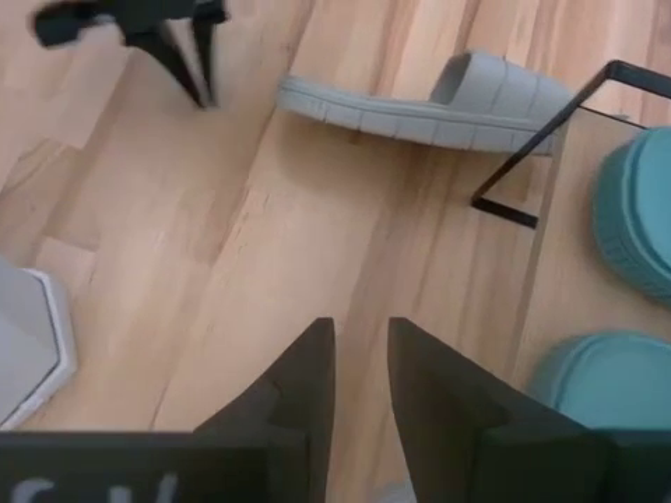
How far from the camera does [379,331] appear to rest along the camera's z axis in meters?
0.35

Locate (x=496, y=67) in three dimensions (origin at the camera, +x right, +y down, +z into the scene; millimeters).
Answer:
(108, -124, 306)

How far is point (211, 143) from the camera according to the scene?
384mm

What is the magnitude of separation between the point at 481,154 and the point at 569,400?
26.8 cm

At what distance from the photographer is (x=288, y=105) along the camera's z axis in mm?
334

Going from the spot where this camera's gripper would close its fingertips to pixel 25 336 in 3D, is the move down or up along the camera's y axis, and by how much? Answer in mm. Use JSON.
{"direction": "down", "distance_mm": 32}

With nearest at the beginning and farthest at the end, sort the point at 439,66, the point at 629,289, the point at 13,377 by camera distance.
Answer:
1. the point at 629,289
2. the point at 13,377
3. the point at 439,66

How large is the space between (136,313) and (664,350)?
1.071 ft

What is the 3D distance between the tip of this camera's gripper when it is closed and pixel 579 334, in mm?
151

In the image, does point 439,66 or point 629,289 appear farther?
point 439,66

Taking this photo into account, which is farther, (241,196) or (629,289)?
(241,196)

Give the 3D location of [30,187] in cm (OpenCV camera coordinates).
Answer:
(-24.9, -5.2, 36.0)

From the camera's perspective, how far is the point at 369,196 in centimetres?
38.3

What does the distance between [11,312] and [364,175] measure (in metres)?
0.27

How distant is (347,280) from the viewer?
0.36 m

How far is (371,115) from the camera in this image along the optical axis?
1.066 feet

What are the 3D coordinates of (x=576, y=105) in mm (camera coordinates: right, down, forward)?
(128, -78, 243)

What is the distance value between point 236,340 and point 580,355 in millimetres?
236

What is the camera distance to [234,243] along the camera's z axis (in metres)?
0.36

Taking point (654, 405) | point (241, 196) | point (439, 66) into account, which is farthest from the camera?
point (439, 66)

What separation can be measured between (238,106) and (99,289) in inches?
7.54

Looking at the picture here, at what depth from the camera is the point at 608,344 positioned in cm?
18.8

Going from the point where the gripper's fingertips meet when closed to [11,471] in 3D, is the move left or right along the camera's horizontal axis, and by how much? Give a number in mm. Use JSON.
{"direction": "left", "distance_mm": 32}

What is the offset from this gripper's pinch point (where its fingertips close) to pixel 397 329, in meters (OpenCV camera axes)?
(0.006, -0.002, -0.010)

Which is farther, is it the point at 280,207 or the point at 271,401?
the point at 280,207

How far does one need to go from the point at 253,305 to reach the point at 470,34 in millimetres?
328

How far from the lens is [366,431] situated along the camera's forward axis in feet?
1.09
